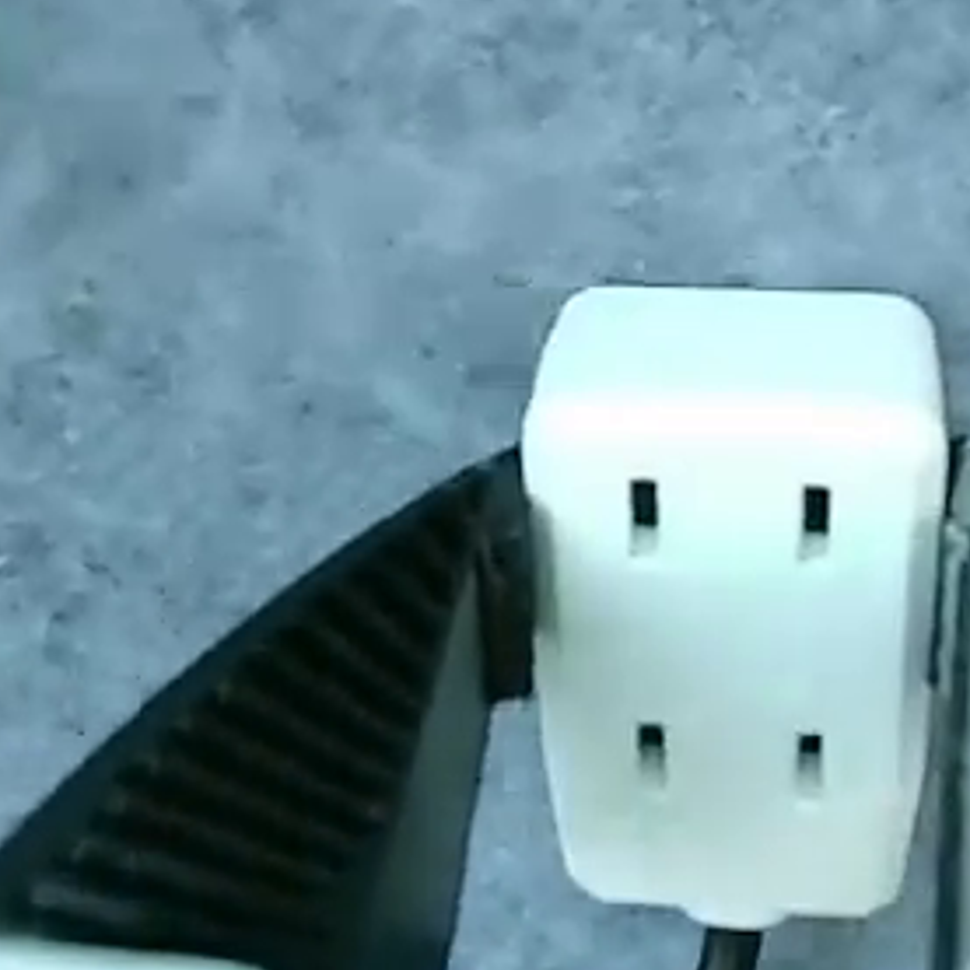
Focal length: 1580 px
Q1. How long would the white plug at pixel x=733, y=453 be if I held it up to a ruler? Roughly is fine.
A1. ~54 mm.

Q2. For a two-finger grasp, how wide is the white plug at pixel x=733, y=453? Roughly is fine.
A2. ~29 mm.

Q3. What's the distance from my viewpoint to the white plug at pixel x=733, y=453? Roughly is fine.
A3. ~112 mm.

